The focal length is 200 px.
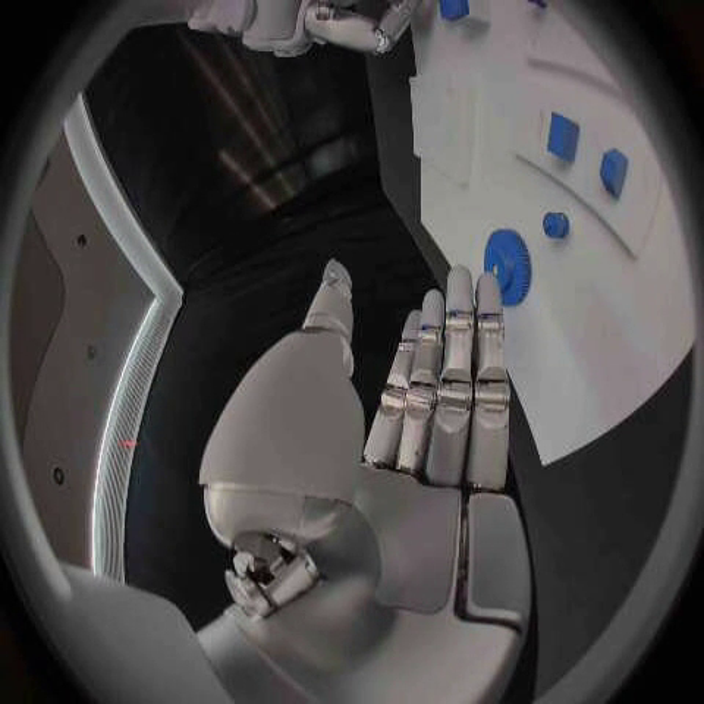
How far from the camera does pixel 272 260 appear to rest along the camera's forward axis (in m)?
1.205

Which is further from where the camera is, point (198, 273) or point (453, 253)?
point (198, 273)

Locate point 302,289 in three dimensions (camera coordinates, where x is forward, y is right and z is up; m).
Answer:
(1.013, -0.273, 0.272)

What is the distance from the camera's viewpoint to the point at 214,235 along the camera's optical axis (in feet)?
3.953

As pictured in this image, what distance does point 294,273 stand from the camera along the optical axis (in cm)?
108.4

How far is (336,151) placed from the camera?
0.923 metres

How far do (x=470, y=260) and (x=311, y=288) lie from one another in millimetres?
869

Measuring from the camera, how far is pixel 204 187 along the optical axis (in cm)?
94.8

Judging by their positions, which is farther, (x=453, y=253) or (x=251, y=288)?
(x=251, y=288)

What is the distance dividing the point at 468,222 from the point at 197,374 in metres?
1.409

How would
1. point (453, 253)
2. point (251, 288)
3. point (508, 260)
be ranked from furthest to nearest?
1. point (251, 288)
2. point (453, 253)
3. point (508, 260)

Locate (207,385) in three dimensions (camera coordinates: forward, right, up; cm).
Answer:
(95.8, -84.5, -14.4)

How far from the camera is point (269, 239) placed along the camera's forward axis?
128.5 cm

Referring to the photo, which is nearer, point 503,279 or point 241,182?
point 503,279

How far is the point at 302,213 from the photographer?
46.48 inches

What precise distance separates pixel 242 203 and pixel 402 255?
3.598 feet

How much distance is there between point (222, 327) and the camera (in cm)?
109.9

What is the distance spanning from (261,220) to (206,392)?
970 mm

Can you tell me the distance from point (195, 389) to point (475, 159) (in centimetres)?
141.1

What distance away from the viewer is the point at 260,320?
1014 millimetres

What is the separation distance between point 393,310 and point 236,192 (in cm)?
120.2

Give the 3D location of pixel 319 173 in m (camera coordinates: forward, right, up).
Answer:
(1.014, -0.215, 0.876)

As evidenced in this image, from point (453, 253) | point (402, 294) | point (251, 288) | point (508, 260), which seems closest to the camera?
point (508, 260)
